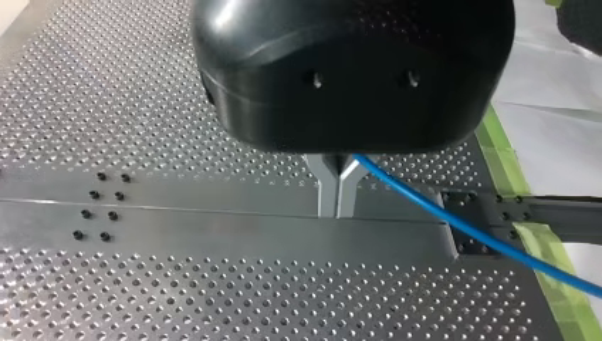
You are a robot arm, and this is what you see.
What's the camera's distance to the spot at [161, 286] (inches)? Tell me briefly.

From where the picture was taken, the spot at [161, 286] is about 18.4 in away.

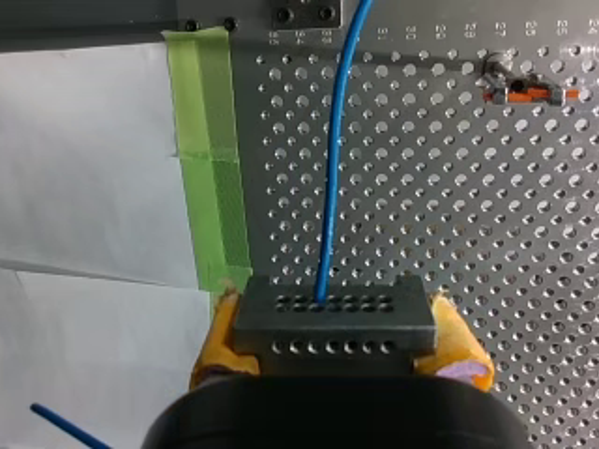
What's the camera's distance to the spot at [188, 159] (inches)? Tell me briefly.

From where the picture was taken, the spot at [188, 159] is about 18.3 in away.

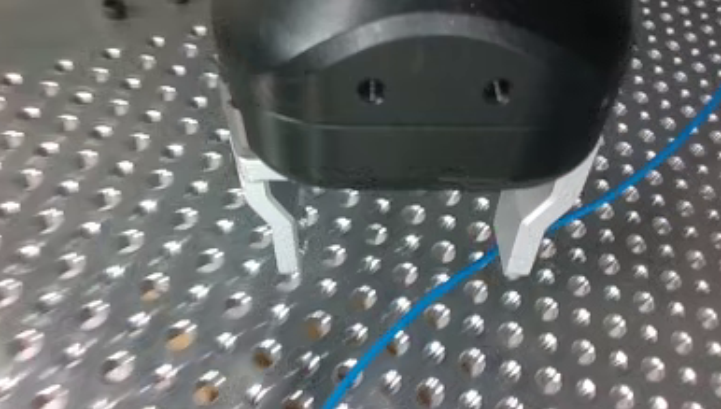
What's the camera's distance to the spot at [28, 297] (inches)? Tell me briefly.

From where the picture was taken, the spot at [28, 297] is about 7.1 in away.

